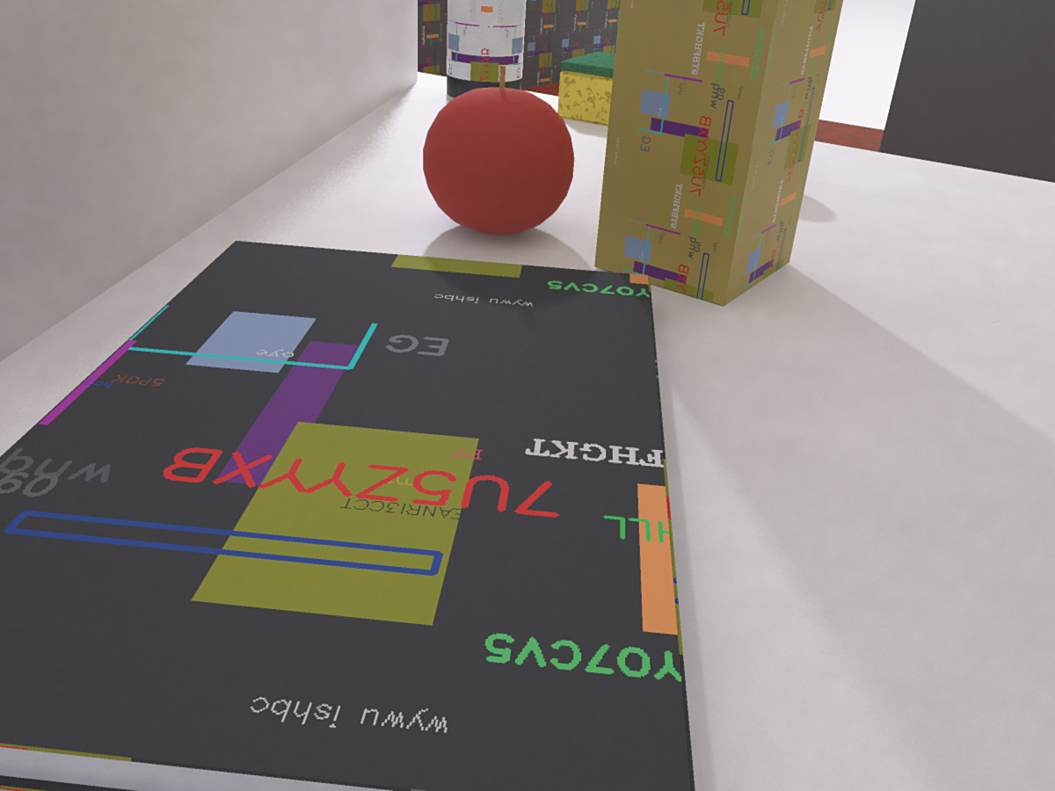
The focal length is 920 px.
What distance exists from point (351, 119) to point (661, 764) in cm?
52.7

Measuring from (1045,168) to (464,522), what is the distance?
1832 millimetres

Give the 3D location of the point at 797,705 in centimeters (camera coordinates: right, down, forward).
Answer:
(5.6, 6.4, 19.0)

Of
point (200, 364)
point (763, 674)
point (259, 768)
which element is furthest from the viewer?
point (200, 364)

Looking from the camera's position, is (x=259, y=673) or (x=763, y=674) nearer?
(x=259, y=673)

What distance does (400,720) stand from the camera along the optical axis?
16.6 cm

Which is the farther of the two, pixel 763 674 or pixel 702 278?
pixel 702 278

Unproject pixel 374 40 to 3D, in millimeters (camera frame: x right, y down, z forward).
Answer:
(-105, -243, 632)

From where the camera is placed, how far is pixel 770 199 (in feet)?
1.230

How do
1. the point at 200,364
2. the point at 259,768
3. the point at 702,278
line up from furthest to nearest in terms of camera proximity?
the point at 702,278, the point at 200,364, the point at 259,768

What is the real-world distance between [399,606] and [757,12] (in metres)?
0.246

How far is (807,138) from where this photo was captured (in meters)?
0.387

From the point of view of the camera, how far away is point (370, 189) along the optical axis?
0.486m

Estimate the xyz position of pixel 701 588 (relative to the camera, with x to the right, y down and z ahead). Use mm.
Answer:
(42, 46, 221)

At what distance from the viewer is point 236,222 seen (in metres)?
0.428

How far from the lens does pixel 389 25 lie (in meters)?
0.663

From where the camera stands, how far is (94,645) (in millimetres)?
177

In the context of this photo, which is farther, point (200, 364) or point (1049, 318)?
point (1049, 318)

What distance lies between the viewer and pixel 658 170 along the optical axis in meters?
0.368

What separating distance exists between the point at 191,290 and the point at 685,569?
204mm

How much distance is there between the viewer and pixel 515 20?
0.677 m

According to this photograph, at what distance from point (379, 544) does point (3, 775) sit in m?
0.082

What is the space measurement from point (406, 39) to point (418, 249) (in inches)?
14.40
